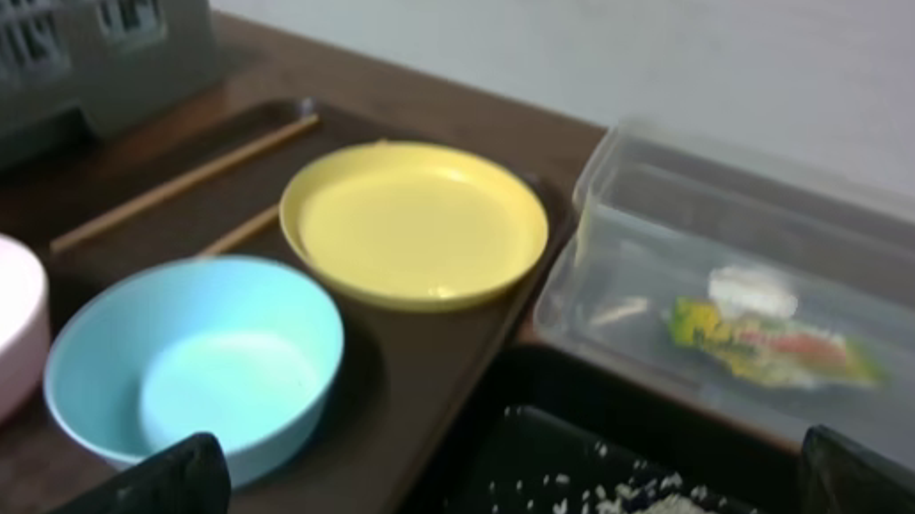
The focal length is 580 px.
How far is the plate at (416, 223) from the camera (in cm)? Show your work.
True size ≈ 18.0 cm
Opposite edges: (283, 226), (548, 226)
Apparent size = 548 − 283 = 265 px
Depth = focal length × true size / apparent size = 580 × 18.0 / 265 = 39.4 cm
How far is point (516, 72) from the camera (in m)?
0.609
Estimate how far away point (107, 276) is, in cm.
34.0
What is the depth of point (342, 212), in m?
0.416
